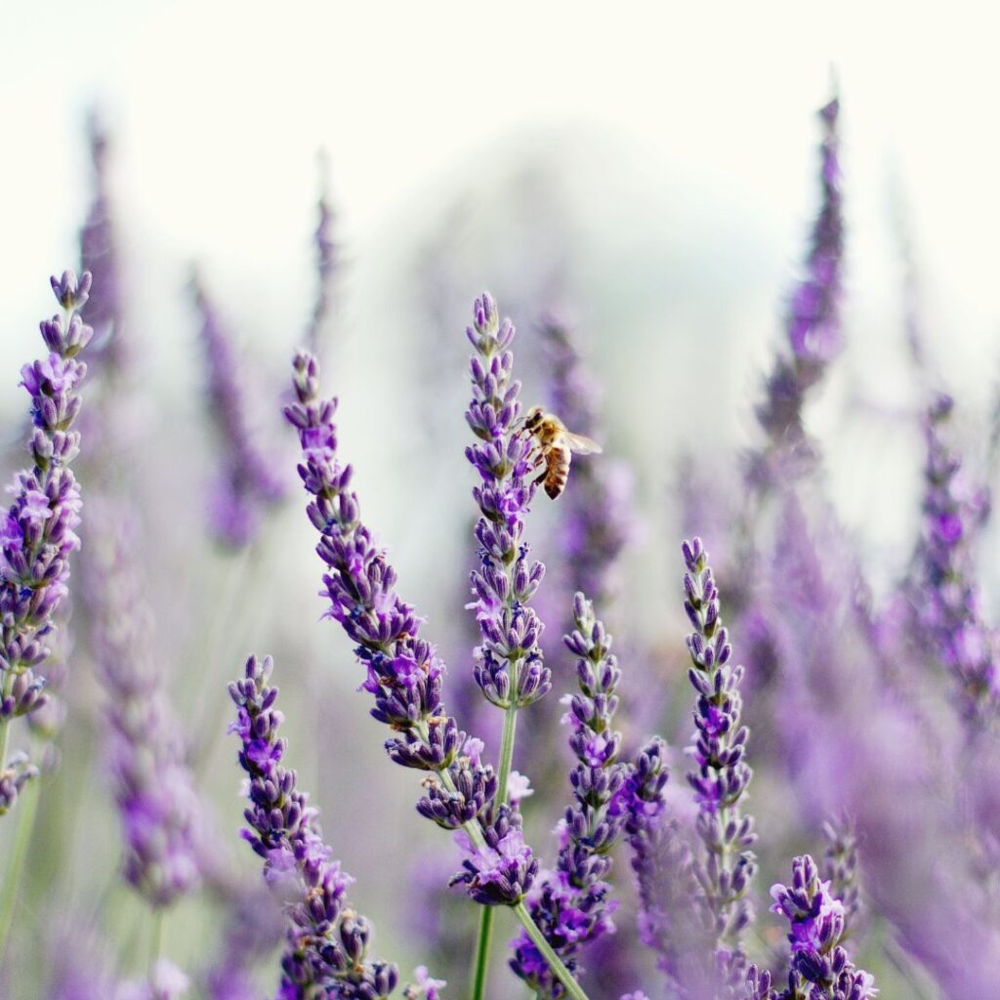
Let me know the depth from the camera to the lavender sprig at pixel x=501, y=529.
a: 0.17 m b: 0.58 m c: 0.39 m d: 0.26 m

d

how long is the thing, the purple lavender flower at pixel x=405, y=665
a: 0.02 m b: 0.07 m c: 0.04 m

b

